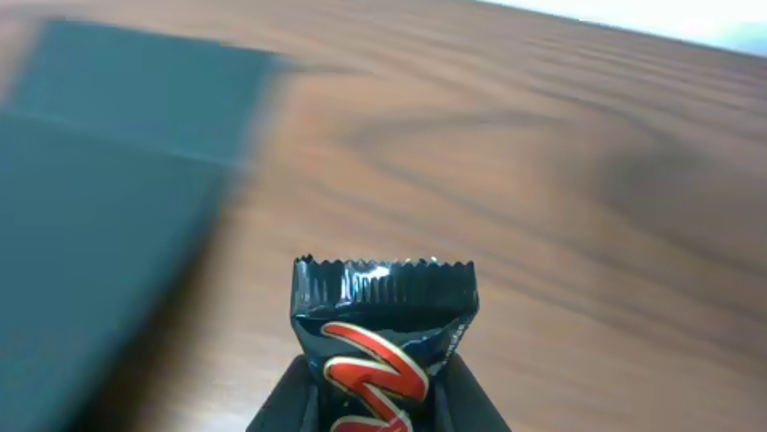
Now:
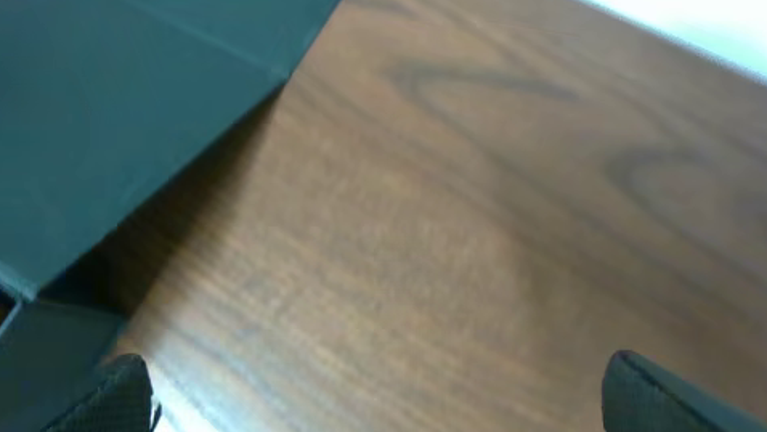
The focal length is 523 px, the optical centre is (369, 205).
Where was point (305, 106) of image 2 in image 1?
[267, 196]
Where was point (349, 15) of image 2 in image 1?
[293, 88]
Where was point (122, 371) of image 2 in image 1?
on the gripper
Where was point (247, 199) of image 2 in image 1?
[221, 309]
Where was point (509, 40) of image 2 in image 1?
[465, 77]
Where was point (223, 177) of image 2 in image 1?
[194, 290]
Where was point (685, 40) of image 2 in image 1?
[661, 31]
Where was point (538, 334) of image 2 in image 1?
[560, 405]
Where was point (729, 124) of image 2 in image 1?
[731, 115]
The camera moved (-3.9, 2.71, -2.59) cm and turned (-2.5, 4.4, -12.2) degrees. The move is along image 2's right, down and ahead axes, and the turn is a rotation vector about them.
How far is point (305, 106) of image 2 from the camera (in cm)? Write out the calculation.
Match in image 1: (267, 196)
Lens distortion: small
Without the rotation = (267, 196) rotated by (2.5, -4.4, 12.2) degrees = (231, 147)
Disparity in x = 231 - 305 = -74 px
Pixels from centre = 231 - 369 = -138 px
Depth = (focal length * move right - pixels from centre * move ahead) / disparity = (523 * (-3.9) - (-138) * (-2.59)) / (-74) = (-2039.7 - 357.42) / (-74) = -2397.12 / (-74) = 32.4 cm
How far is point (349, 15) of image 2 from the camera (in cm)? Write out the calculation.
Match in image 1: (293, 88)
Lens distortion: small
Without the rotation = (293, 88) rotated by (2.5, -4.4, 12.2) degrees = (280, 44)
Disparity in x = 280 - 349 = -69 px
Pixels from centre = 280 - 369 = -89 px
Depth = (focal length * move right - pixels from centre * move ahead) / disparity = (523 * (-3.9) - (-89) * (-2.59)) / (-69) = (-2039.7 - 230.51) / (-69) = -2270.21 / (-69) = 32.9 cm
